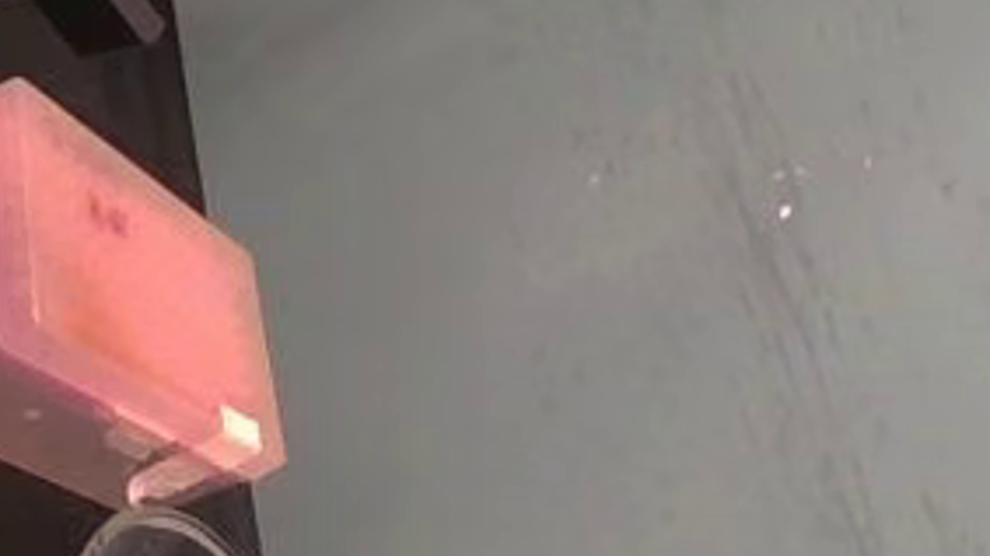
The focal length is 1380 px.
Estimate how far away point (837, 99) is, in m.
0.869
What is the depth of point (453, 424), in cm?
90.4
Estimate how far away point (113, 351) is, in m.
0.363
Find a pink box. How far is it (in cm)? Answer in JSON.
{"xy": [64, 316], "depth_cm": 35.0}
